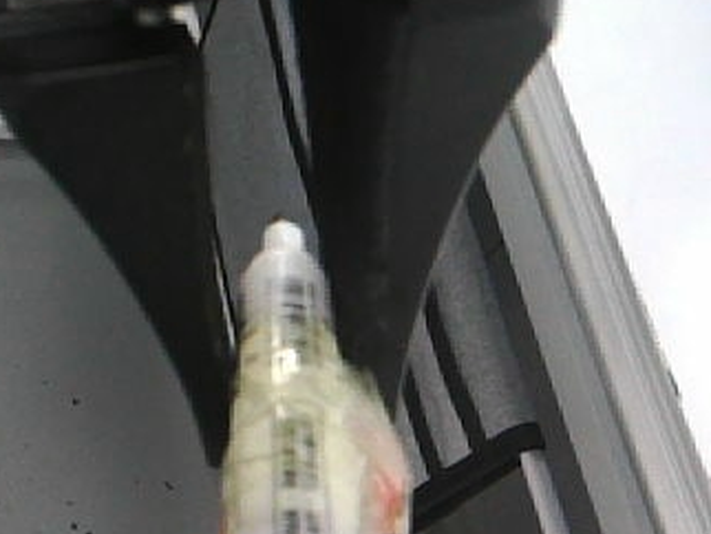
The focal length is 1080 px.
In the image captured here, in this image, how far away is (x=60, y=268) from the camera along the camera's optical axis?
118.5 centimetres

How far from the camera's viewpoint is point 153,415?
1.14m

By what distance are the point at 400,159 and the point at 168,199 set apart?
0.097ft

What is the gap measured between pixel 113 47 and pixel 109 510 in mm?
1024

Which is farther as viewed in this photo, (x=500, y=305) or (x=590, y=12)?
(x=500, y=305)

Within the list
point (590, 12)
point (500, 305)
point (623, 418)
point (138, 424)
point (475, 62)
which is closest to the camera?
point (475, 62)

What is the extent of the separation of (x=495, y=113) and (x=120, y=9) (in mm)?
48

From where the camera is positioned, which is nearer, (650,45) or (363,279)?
(363,279)

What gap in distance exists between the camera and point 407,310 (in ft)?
0.50

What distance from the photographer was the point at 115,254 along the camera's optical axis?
0.429 feet

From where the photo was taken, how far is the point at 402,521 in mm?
137

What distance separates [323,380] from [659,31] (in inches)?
10.71

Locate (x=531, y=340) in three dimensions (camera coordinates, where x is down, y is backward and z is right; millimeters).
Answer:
(31, -450, 72)

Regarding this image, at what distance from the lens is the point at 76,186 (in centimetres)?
12.3

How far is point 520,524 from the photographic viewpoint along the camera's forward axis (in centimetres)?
46.6

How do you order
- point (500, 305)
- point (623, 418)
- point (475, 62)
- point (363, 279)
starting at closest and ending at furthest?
point (475, 62) → point (363, 279) → point (623, 418) → point (500, 305)

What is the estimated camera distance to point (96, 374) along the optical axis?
1.14m

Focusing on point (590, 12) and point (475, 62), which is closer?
point (475, 62)

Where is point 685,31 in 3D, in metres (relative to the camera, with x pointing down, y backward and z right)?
(-0.076, -0.366, 0.107)

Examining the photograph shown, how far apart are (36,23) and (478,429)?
38.6 centimetres

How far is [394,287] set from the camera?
150mm

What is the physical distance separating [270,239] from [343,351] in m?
0.03

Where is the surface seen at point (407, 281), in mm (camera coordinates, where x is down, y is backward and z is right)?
(2, -150, 7)
